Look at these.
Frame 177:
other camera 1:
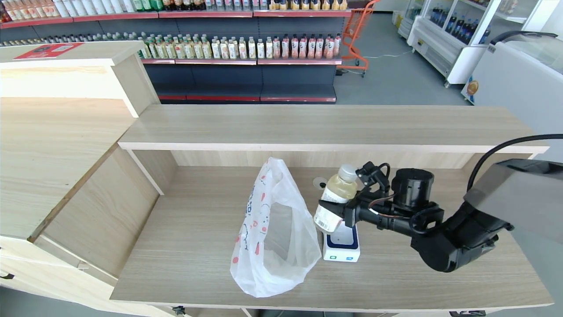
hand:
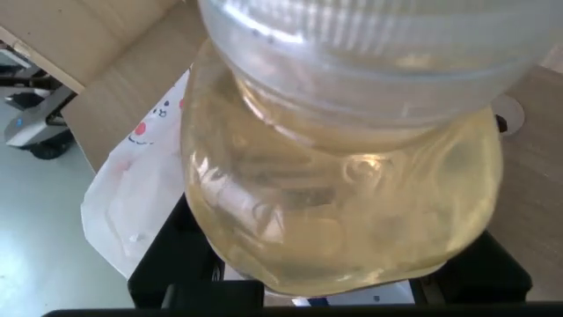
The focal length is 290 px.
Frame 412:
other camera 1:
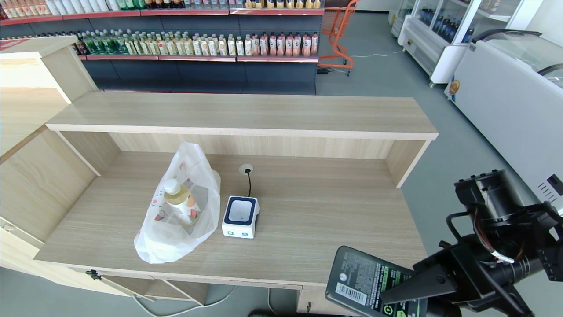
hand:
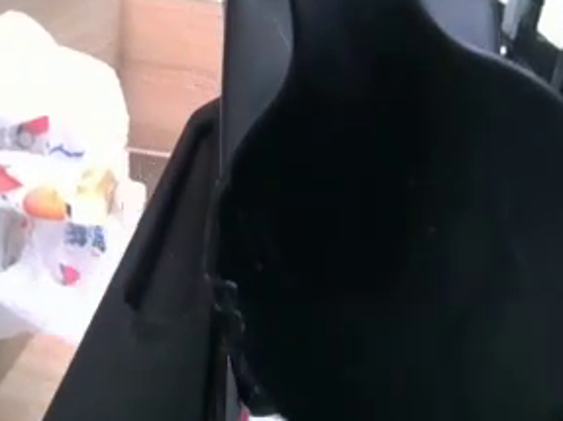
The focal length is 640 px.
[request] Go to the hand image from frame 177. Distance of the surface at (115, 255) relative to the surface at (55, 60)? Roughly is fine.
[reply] ~457 millimetres
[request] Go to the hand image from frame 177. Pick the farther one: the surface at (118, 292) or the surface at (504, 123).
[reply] The surface at (118, 292)
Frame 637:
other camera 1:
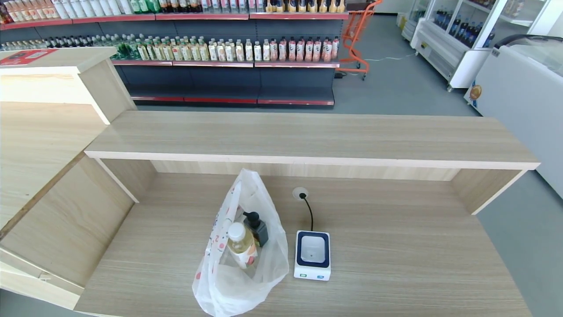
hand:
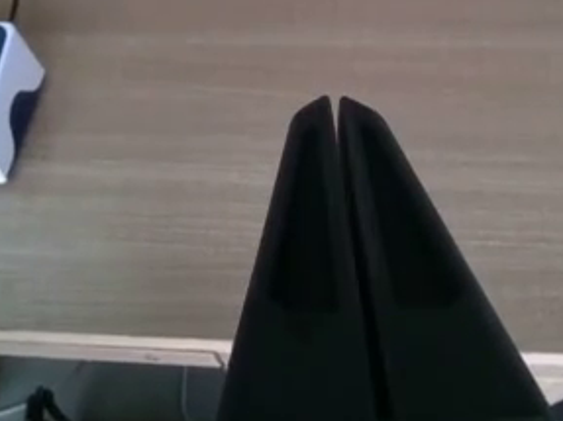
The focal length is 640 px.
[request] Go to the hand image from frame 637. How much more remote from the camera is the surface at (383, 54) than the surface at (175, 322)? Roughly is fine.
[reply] ~94 millimetres
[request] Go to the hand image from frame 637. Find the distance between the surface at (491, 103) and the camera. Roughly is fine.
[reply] ~506 millimetres
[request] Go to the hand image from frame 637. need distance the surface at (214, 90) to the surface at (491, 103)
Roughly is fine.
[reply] ~224 millimetres
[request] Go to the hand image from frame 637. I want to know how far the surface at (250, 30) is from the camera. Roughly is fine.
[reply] ~551 millimetres
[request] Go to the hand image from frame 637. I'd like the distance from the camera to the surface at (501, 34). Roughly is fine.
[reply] ~537 millimetres
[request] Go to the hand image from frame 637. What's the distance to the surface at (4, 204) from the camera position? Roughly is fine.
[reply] ~486 millimetres
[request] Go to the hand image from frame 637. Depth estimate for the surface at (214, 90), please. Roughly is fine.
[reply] ~525 millimetres
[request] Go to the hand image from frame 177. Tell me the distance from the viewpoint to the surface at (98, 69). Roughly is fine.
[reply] ~571 millimetres
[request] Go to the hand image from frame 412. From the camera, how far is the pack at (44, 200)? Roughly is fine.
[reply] ~614 millimetres
